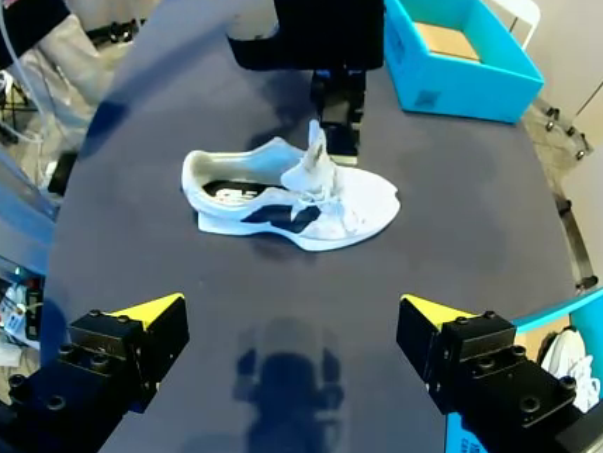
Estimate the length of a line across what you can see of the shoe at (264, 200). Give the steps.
Real size ≈ 25.1 cm
Opposite edges: (198, 217), (371, 173)
Size in the image = √((371 - 198)² + (217 - 173)²) = 179 px
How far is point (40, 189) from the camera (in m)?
0.895
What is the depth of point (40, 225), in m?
0.703
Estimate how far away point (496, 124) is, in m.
0.527
